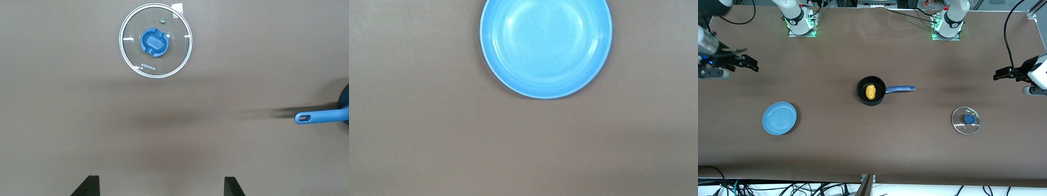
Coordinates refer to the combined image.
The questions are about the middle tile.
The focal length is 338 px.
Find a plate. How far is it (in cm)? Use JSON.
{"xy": [545, 30], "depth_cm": 52.6}
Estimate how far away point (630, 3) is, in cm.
52.5
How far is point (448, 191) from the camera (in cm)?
58.4
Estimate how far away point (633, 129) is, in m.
0.56
